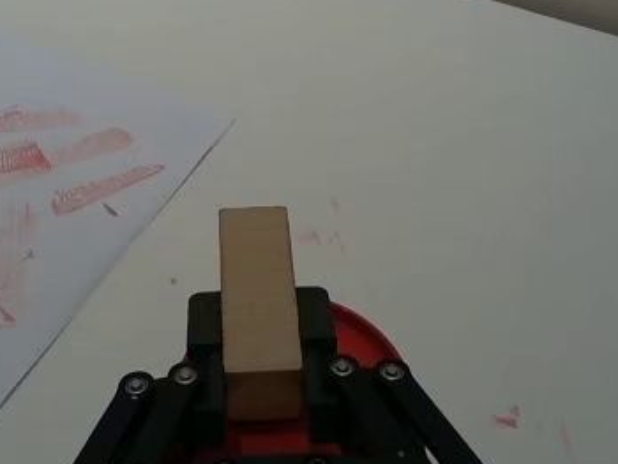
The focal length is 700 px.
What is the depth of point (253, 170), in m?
0.27
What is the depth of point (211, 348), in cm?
15.4
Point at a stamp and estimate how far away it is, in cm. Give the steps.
Location: (260, 288)
Edge pixels: (251, 206), (267, 423)
Size in pixels = sqrt((267 - 251)**2 + (423 - 206)**2) = 218 px
Physical size ~ 5.0 cm
Depth = focal length * physical size / size in pixels = 700 * 5.0 / 218 = 16.1 cm
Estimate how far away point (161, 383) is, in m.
0.14
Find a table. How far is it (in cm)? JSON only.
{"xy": [595, 168], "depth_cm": 27.1}
